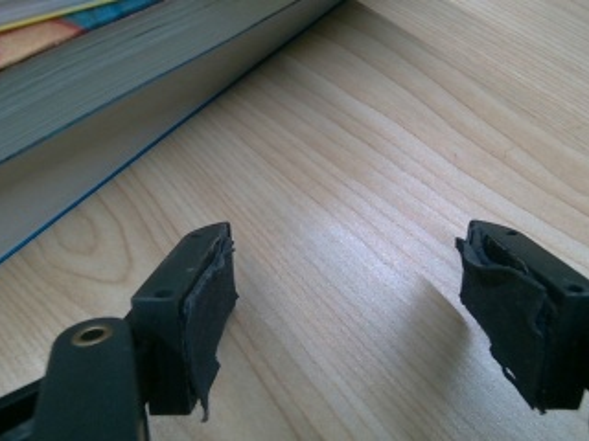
### Please report how much more distance separates the camera from the point at (284, 133) than from the point at (543, 285). Report lengths in mm.
About 70 mm.

### The point at (133, 342) — depth, in mm?
That's 64 mm.

### What's the depth of the point at (13, 118) in this frame, in mm?
83 mm or so.

### The point at (236, 414) is how far from the camera, in mm?
94 mm, roughly.

### depth from camera for the point at (556, 372)
Report lengths in mm.
I'd say 65 mm.

### Less than 40 mm between the lens and the point at (0, 35)? (Y/N)
N

